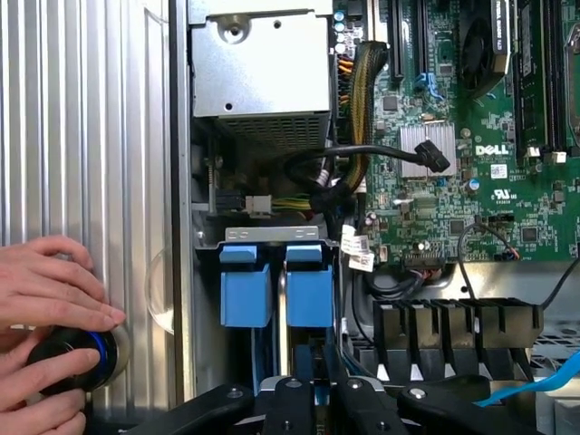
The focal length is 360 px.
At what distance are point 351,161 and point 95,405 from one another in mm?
330

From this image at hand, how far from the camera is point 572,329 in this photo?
304 millimetres

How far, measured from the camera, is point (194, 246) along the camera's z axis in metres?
0.17

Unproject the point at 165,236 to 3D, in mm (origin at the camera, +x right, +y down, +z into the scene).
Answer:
(-118, 14, 339)

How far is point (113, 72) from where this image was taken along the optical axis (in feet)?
1.14

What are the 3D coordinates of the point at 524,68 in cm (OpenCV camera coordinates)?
(18.9, -12.4, 28.4)

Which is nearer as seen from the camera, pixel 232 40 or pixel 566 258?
pixel 232 40

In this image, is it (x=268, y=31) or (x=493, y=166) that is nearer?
(x=268, y=31)

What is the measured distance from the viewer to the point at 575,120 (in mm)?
291

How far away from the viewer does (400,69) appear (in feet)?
0.97

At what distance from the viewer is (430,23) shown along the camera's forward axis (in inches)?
11.88

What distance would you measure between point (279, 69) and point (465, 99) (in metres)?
0.21

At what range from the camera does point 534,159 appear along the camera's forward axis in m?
0.29

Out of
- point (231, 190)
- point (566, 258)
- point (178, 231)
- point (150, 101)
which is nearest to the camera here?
point (178, 231)

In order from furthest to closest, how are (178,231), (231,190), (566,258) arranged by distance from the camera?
(566,258), (231,190), (178,231)

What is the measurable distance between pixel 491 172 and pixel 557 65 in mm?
100

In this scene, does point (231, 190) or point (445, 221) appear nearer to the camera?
point (231, 190)

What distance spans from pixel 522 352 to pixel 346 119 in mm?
202

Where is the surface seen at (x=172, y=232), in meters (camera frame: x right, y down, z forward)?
(-0.052, 0.005, 0.160)

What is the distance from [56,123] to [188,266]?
28.9 centimetres

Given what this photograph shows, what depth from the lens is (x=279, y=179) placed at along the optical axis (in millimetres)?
308

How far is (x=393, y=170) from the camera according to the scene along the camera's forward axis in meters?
0.30

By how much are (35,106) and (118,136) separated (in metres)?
0.09
